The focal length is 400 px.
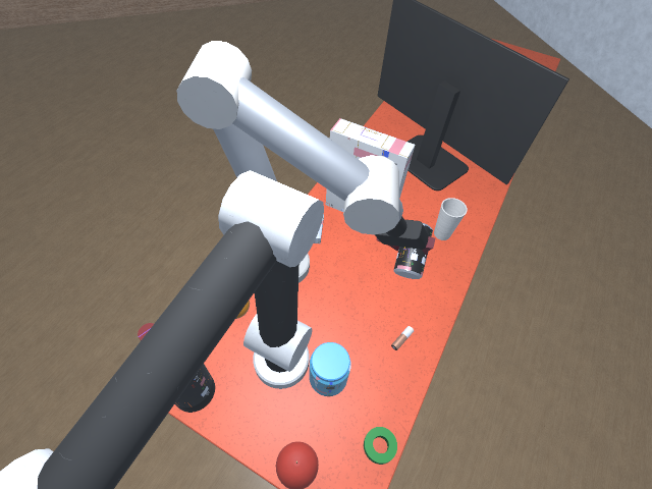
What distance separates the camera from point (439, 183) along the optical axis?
4.060 ft

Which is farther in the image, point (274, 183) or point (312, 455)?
point (312, 455)

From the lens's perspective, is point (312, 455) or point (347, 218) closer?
point (347, 218)

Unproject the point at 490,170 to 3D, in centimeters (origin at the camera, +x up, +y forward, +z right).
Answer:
(20.8, 112.6, 46.4)

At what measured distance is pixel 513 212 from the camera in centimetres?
228.3

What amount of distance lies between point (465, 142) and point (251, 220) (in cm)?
86.8

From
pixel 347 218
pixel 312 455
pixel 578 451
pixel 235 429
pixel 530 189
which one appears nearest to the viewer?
pixel 347 218

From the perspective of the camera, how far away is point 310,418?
83.4 cm

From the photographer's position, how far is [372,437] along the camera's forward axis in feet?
2.62

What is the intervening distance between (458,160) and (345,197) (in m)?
0.78

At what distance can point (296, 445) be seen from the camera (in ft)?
2.45

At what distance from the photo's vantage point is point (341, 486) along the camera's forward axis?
765mm

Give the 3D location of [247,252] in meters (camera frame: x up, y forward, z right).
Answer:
(-0.009, 0.466, -0.092)

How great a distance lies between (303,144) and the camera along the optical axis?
626 millimetres

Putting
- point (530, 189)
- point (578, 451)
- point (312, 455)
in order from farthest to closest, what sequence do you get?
1. point (530, 189)
2. point (578, 451)
3. point (312, 455)

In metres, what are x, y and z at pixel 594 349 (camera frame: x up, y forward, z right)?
(-0.480, 1.815, 1.221)

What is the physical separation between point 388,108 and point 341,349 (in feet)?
3.25

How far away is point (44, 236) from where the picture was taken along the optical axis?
6.719 feet

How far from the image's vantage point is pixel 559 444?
157.6cm

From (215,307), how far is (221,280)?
0.03m

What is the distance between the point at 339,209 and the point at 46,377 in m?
1.44

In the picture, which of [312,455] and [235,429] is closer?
[312,455]

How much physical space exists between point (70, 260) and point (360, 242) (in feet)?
5.29
